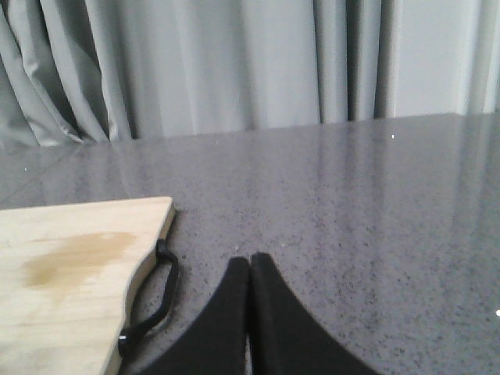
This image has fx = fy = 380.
do i go right to grab the black loop handle at pixel (130, 335)?
=> no
Which way must you shift to be aligned with the board at pixel (76, 262): left or right?
=> left
How much farther forward along the approach axis is the black loop handle at pixel (130, 335) than the fingertips? No need to be exact. Don't use digits.
=> seventy-five millimetres
